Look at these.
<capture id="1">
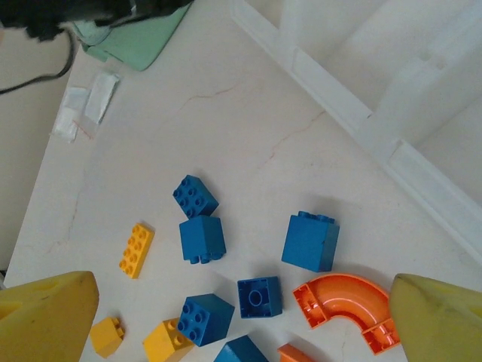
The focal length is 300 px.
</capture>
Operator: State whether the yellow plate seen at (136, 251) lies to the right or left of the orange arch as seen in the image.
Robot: left
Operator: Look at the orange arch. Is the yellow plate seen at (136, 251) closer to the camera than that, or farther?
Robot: farther
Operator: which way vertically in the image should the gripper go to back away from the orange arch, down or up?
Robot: up
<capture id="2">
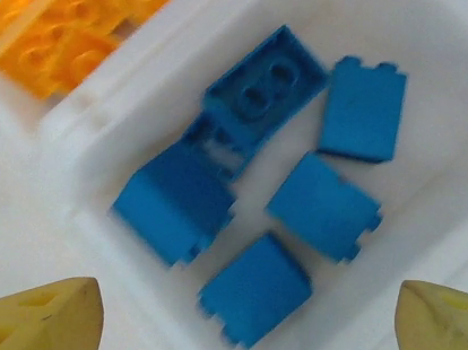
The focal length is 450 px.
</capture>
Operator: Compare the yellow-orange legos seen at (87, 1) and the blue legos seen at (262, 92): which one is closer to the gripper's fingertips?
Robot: blue legos
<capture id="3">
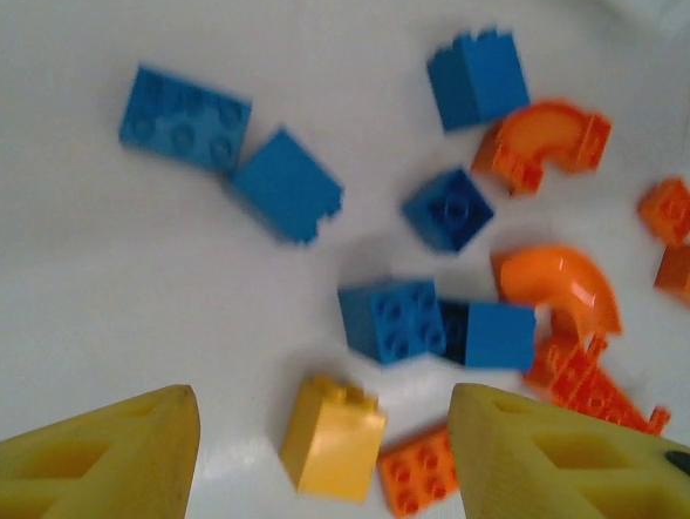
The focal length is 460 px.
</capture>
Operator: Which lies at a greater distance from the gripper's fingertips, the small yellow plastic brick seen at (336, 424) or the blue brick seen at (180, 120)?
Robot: blue brick
